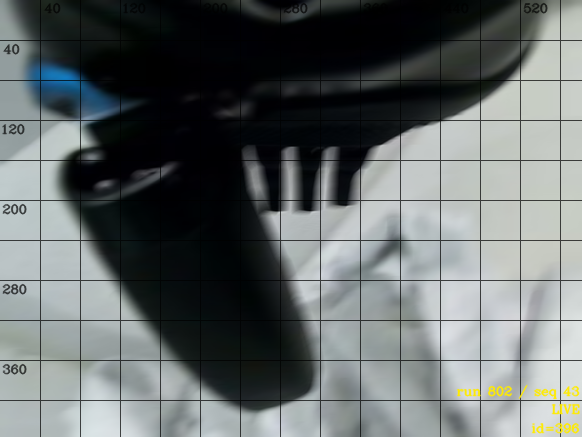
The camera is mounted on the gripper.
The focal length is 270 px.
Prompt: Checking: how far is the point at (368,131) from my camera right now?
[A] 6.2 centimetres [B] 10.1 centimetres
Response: [A] 6.2 centimetres

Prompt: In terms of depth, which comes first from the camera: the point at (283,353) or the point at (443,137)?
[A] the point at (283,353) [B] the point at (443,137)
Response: [A] the point at (283,353)

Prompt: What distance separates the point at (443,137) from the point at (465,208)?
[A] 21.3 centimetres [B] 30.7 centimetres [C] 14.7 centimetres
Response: [A] 21.3 centimetres

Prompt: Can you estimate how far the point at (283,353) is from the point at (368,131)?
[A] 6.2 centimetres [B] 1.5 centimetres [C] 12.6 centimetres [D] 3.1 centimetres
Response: [A] 6.2 centimetres

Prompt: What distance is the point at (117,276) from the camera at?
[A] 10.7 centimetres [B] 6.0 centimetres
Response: [B] 6.0 centimetres

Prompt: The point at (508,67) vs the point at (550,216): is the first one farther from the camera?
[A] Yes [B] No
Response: [B] No

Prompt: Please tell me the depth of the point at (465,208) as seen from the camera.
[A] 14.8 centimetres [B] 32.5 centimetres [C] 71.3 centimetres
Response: [B] 32.5 centimetres

